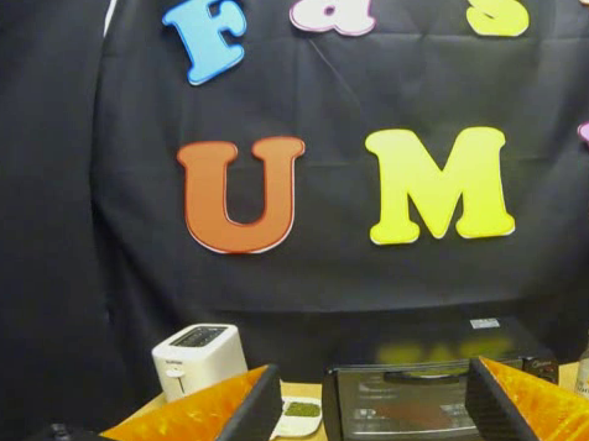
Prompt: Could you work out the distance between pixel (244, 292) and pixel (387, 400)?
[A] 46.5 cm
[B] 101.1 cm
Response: [A] 46.5 cm

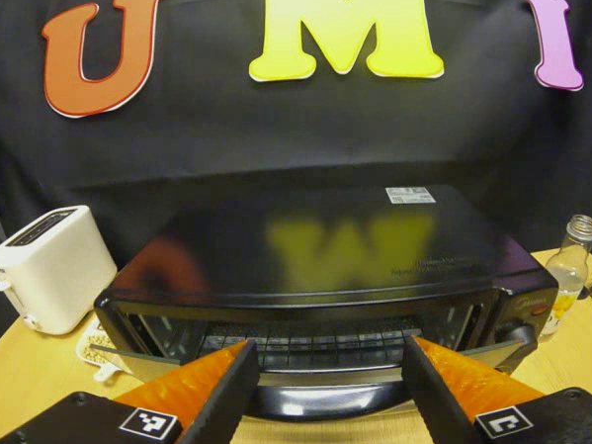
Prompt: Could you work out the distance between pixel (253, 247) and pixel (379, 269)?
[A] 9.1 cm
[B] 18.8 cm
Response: [A] 9.1 cm

